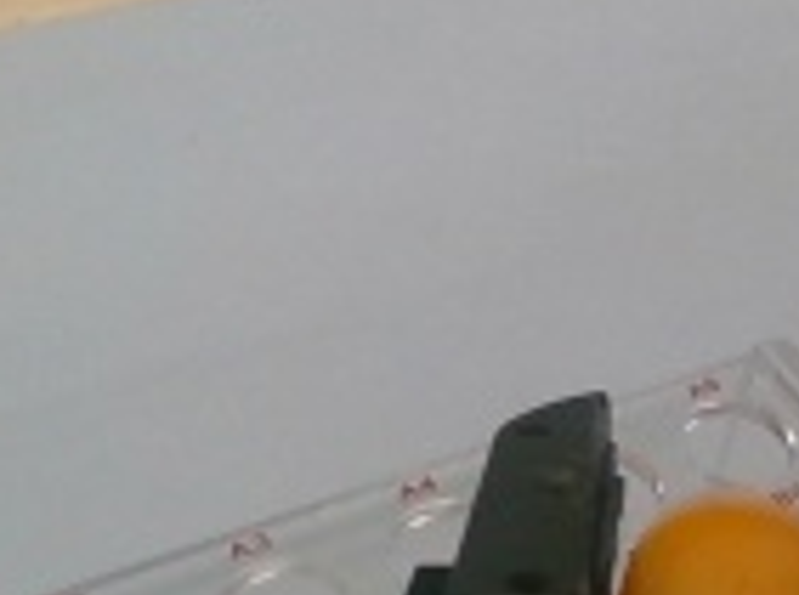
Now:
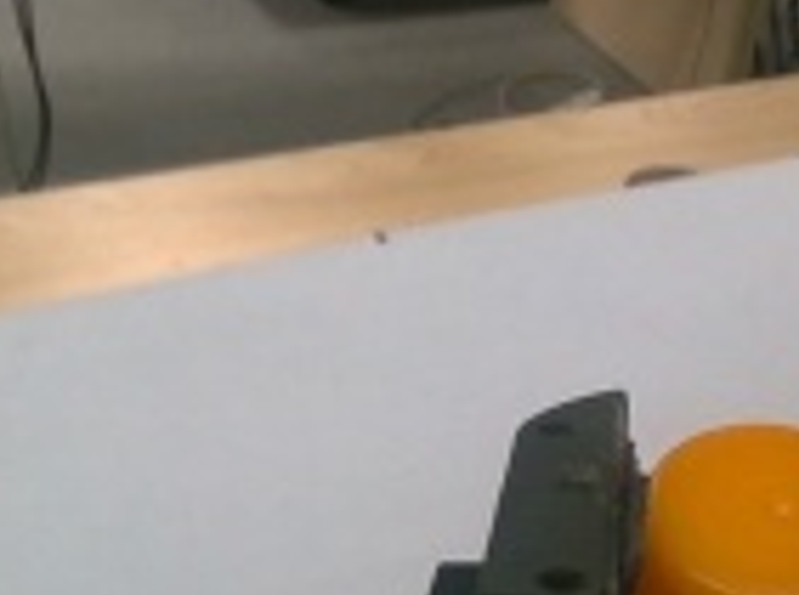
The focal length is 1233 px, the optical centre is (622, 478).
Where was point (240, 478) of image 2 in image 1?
[79, 251]
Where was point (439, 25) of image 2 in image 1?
out of view
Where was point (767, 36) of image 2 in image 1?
out of view
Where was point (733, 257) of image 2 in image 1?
out of view
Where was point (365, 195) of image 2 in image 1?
out of view
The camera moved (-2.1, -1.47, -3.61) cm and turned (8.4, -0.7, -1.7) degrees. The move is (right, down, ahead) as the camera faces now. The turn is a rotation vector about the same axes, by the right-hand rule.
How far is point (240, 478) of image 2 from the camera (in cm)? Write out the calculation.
Match in image 1: (79, 251)
Lens distortion: small
With the camera's turn undone = (79, 251) rotated by (-8.4, 0.7, 1.7) degrees = (110, 420)
Shift in x = 110 - 240 = -130 px
Pixels from centre = 110 - 622 = -512 px
Depth = (focal length * move right - pixels from centre * move ahead) / shift = (1233 * (-2.1) - (-512) * (-3.61)) / (-130) = (-2589.3 - 1848.32) / (-130) = -4437.62 / (-130) = 34.1 cm
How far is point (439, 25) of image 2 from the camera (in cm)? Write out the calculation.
Match in image 1: out of view, so can't triangulate
Estimated depth: about 222.8 cm
